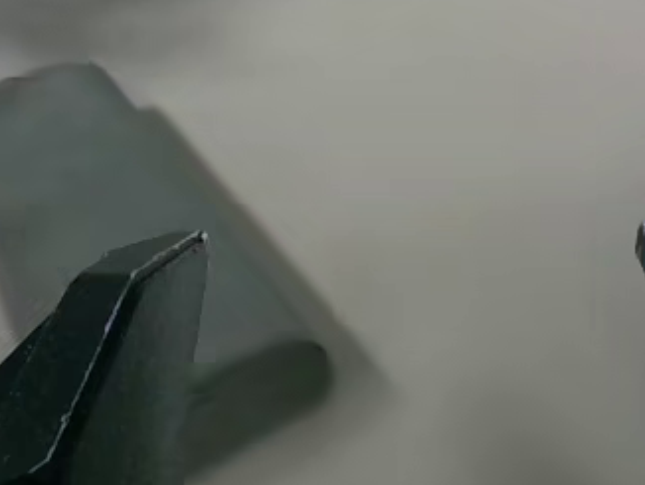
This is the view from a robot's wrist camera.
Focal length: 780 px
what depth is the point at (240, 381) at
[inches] 6.7 inches
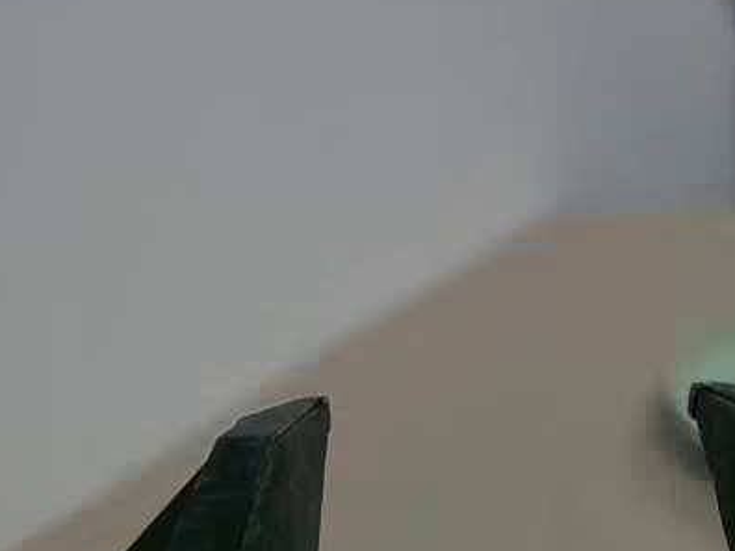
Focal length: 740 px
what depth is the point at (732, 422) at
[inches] 3.5 inches
